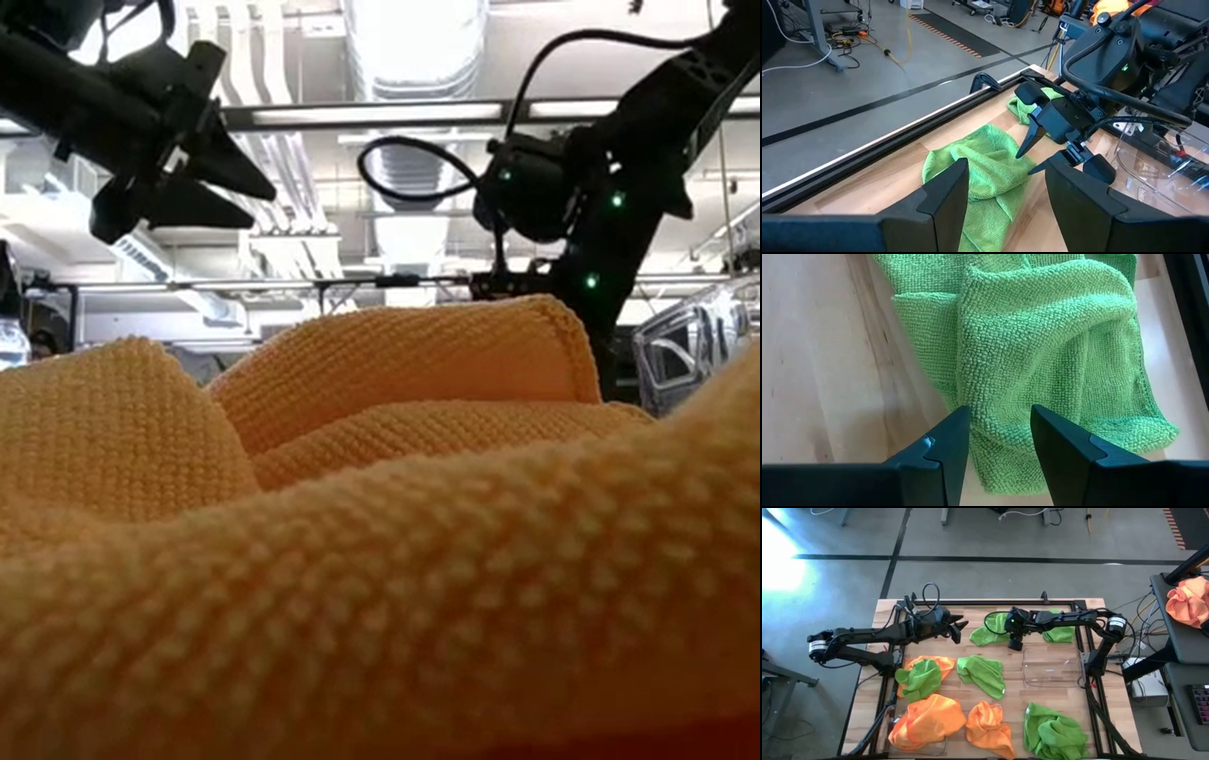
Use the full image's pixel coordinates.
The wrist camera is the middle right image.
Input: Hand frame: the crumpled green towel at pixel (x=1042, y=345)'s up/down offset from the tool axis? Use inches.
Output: 1.2 inches up
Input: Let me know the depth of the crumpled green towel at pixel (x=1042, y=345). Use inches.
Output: 4.6 inches
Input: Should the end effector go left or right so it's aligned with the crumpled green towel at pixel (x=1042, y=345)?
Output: right
